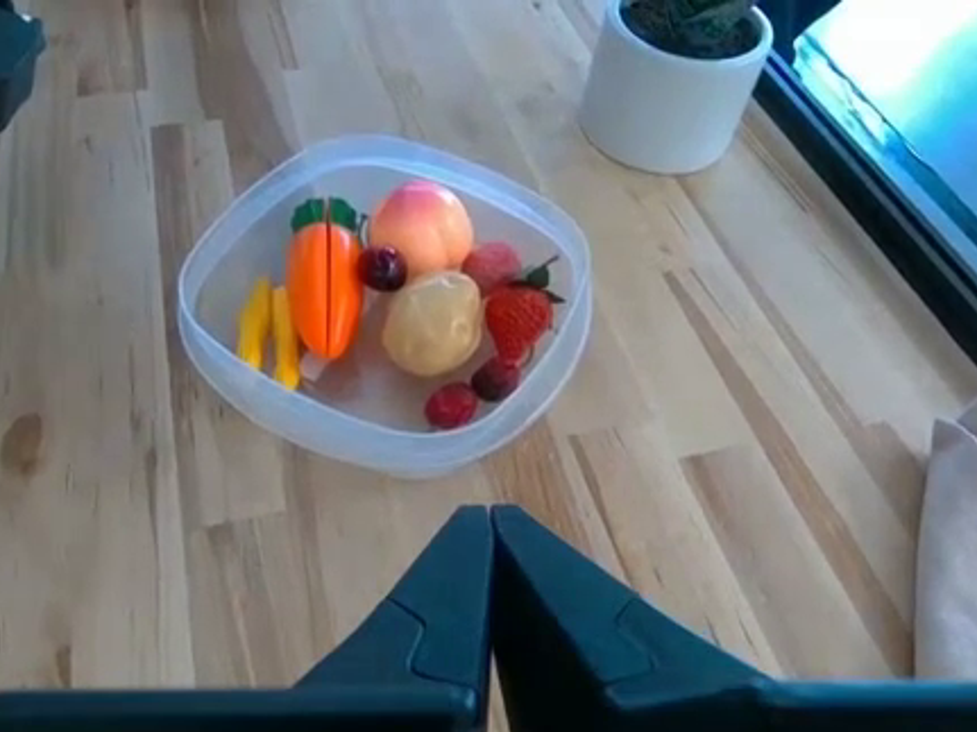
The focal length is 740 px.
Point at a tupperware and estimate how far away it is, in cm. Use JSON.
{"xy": [384, 443], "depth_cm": 32.3}
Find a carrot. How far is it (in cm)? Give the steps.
Location: (325, 286)
Edges: (286, 278), (357, 278)
Apparent size = 357 - 286 = 71 px
Physical size ≈ 3.3 cm
Distance from the camera = focal length * physical size / apparent size = 740 * 3.3 / 71 = 34.4 cm
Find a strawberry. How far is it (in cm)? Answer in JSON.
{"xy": [449, 409], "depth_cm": 34.4}
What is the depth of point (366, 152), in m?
0.410
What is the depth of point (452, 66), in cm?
53.4
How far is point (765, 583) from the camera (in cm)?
32.0
